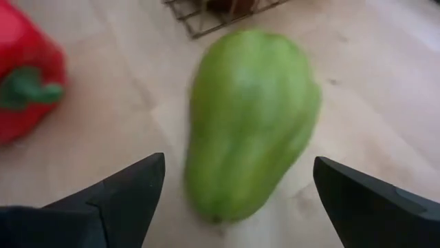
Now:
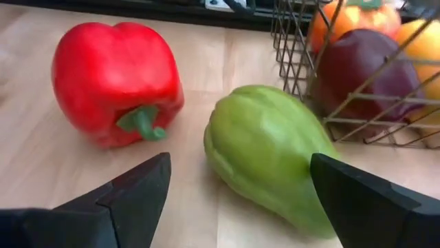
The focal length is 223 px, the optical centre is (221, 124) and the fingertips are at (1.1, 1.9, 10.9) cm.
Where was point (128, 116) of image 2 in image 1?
[5, 91]
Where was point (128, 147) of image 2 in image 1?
[38, 128]
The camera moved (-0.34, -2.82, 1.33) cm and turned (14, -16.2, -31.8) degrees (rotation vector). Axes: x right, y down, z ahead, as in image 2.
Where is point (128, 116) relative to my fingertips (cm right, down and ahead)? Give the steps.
Same point in image 1: (5, 91)
Lens distortion: small
Corrected for the turn = (5, 91) rotated by (-14, 16.2, 31.8) degrees = (132, 74)
Disparity in y = 74 - 116 = -42 px
Pixels from centre = 74 - 124 = -50 px
Depth = (focal length × move down - pixels from centre × move ahead) / disparity = (223 × (-2.82) - (-50) × 1.33) / (-42) = (-628.86 - (-66.5)) / (-42) = -562.36 / (-42) = 13.4 cm
Right of the camera = (x - centre x) × depth / focal length = (128 - 221) × 13.4 / 223 = -5.6 cm
Down from the camera = (y - centre y) × depth / focal length = (116 - 124) × 13.4 / 223 = -0.5 cm
Offset = (right, down, depth) - fingertips = (-5.6, -0.5, 13.4) - (1.1, 1.9, 10.9) = (-6.7, -2.4, 2.5) cm
Between the fingers? no
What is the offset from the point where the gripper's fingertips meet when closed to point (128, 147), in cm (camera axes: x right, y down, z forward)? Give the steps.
Same point in image 1: (38, 128)
Lens distortion: small
Corrected for the turn = (38, 128) rotated by (-14, 16.2, 31.8) degrees = (132, 109)
Disparity in y = 109 - 147 = -38 px
Pixels from centre = 109 - 124 = -15 px
Depth = (focal length × move down - pixels from centre × move ahead) / disparity = (223 × (-2.82) - (-15) × 1.33) / (-38) = (-628.86 - (-19.95)) / (-38) = -608.91 / (-38) = 16.0 cm
Right of the camera = (x - centre x) × depth / focal length = (128 - 221) × 16.0 / 223 = -6.7 cm
Down from the camera = (y - centre y) × depth / focal length = (147 - 124) × 16.0 / 223 = 1.7 cm
Offset = (right, down, depth) - fingertips = (-6.7, 1.7, 16.0) - (1.1, 1.9, 10.9) = (-7.8, -0.2, 5.1) cm
Between the fingers? no
